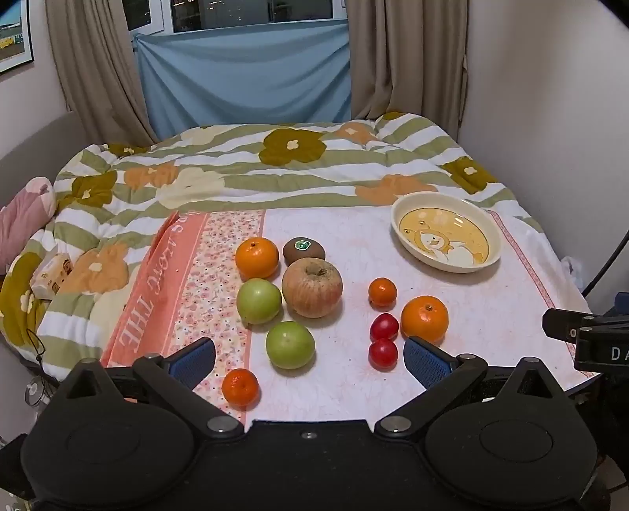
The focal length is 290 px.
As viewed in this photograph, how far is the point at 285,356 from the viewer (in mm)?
293

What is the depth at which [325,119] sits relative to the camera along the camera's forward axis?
4.996ft

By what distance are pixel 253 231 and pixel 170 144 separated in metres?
1.14

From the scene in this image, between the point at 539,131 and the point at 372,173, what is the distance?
29.63 inches

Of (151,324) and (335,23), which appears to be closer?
(151,324)

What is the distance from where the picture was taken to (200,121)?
4.700 feet

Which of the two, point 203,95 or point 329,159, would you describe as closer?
point 329,159

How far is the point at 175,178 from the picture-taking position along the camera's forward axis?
981mm

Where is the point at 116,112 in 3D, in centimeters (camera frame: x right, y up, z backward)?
(-104.2, 86.8, -115.4)

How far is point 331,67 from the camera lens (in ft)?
4.29

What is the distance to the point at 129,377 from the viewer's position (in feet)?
0.28

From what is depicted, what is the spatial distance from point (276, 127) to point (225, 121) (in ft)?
1.73

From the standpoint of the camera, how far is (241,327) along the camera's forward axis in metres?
0.36

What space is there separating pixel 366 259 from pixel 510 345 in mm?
246

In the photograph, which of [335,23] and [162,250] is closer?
[162,250]

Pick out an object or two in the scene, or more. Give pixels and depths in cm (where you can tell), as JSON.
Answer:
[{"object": "pink cushion", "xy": [22, 220]}, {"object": "blue cloth", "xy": [243, 78], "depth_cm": 129.6}, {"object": "green-striped floral quilt", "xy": [243, 165], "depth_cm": 102.0}]

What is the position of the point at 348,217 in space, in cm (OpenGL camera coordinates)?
(6.8, 9.6, -50.4)

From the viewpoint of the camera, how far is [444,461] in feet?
0.15
